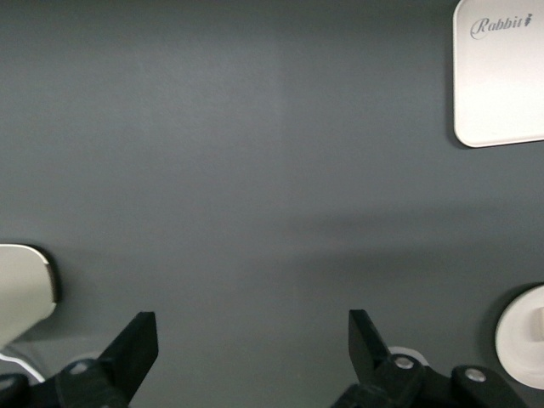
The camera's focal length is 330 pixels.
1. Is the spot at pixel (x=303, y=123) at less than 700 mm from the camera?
yes
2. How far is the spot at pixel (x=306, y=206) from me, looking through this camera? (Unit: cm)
The depth is 53 cm.
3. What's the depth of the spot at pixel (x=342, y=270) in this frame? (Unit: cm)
The camera is 55 cm from the spot at pixel (x=342, y=270).
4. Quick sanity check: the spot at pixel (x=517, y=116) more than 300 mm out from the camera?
yes
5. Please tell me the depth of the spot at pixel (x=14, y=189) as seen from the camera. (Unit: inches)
21 in.
